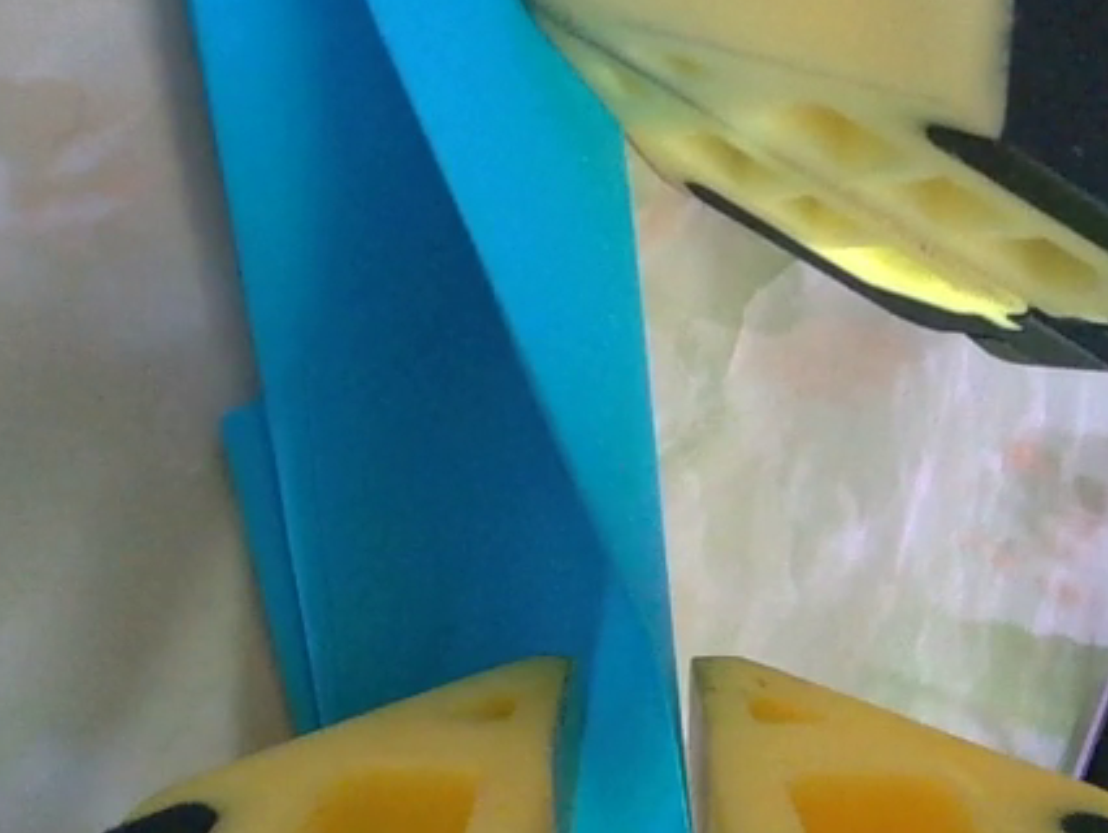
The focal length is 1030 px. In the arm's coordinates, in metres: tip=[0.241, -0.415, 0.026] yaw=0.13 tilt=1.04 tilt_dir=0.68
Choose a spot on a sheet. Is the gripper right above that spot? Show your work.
Sheet: pixel (412, 350)
Spot straight below the gripper: (630, 641)
Offset right in the picture ≈ -0.018 m
Offset up in the picture ≈ 0.029 m
Picture right, in the arm's axes = (cos(yaw), sin(yaw)) = (cos(0.13), sin(0.13)) = (0.992, 0.130)
Picture up, in the arm's axes = (-sin(yaw), cos(yaw)) = (-0.130, 0.992)
Move = offset right * picture right + offset up * picture up = -0.018 * (0.992, 0.130) + 0.029 * (-0.130, 0.992) = (-0.022, 0.026) m
Target = tip + move = (0.241, -0.415) + (-0.022, 0.026) = (0.219, -0.389) m
Distance to move = sqrt((-0.022)^2 + 0.026^2) = 0.034 m
Lined up (within 0.02 m)? 0.034 >= 0.02, so no
